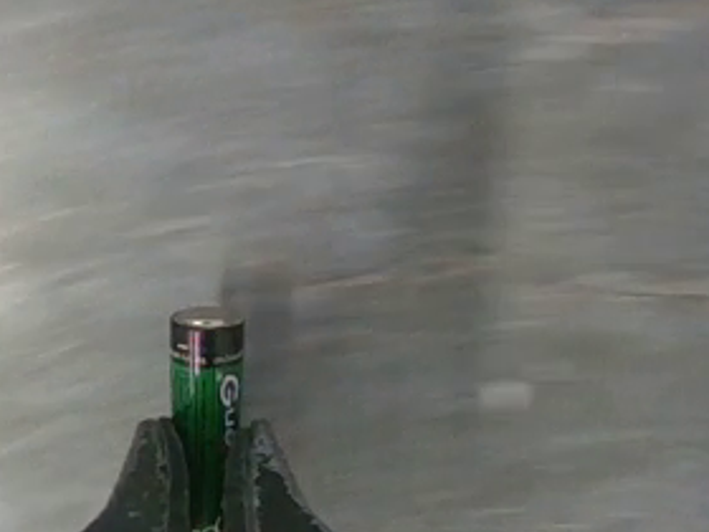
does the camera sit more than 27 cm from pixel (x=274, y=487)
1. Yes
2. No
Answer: 2
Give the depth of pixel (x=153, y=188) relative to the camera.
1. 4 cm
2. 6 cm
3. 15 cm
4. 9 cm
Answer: 3
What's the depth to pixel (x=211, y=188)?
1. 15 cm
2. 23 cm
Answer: 1
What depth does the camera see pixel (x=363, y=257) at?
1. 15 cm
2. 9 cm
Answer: 1
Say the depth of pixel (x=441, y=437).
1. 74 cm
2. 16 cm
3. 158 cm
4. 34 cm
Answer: 2
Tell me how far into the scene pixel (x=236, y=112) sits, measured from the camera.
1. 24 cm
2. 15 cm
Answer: 2
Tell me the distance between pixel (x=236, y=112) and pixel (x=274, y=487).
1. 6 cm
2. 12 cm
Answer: 1
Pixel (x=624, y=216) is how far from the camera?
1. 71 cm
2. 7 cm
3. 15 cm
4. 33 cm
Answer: 3
